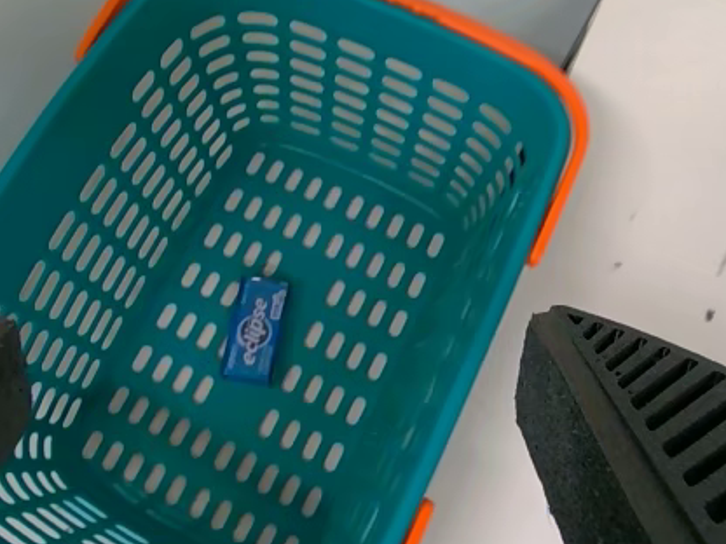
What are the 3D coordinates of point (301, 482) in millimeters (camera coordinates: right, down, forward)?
(-45, 152, 491)

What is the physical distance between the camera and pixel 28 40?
48.1 centimetres

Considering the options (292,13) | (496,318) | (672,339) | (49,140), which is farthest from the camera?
(292,13)

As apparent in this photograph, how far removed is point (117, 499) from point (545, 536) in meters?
0.294

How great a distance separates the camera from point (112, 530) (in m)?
0.432

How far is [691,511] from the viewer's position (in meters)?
0.074

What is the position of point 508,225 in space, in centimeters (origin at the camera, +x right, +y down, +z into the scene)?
(7.9, -2.5, 37.8)

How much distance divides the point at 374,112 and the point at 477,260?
5.71 inches

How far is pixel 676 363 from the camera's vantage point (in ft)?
0.312

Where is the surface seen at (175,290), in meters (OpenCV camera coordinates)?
(-0.148, 0.014, 0.529)

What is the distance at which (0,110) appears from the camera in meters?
0.471

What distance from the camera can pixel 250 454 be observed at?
1.626 feet

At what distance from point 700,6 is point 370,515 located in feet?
1.277

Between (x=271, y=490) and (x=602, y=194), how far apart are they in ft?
0.988

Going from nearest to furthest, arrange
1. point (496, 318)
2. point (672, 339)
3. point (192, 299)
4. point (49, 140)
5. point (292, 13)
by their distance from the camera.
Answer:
point (496, 318)
point (49, 140)
point (672, 339)
point (292, 13)
point (192, 299)

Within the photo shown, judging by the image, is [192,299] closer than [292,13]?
No

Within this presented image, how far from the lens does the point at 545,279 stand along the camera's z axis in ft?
1.317

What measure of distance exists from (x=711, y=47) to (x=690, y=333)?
0.634 feet

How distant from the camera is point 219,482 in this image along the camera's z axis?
1.597ft

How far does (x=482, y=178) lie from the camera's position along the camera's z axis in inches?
18.80

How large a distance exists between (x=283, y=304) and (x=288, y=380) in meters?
0.058

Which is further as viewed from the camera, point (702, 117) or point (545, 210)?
point (702, 117)

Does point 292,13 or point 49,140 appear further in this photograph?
point 292,13
